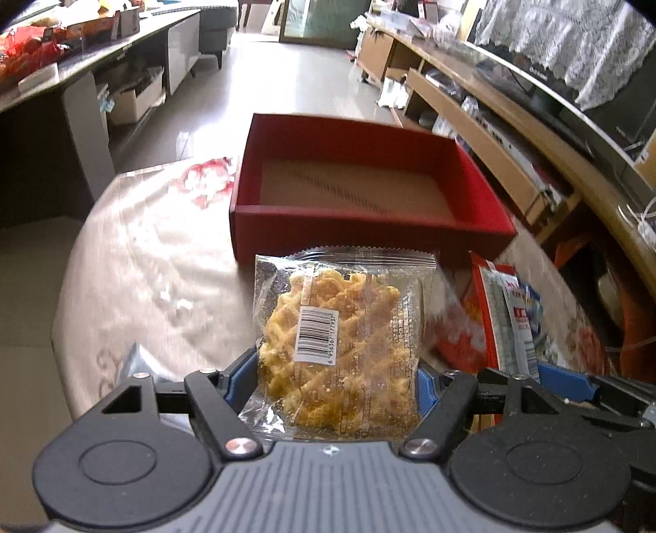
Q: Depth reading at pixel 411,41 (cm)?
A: 80.7 cm
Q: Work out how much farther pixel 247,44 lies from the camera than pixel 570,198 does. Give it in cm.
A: 137.1 cm
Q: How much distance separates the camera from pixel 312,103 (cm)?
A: 113.0 cm
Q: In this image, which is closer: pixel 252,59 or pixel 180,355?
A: pixel 180,355
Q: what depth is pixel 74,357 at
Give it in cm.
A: 18.5 cm
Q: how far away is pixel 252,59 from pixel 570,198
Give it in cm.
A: 188.8 cm
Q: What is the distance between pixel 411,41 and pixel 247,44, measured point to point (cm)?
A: 166.9 cm
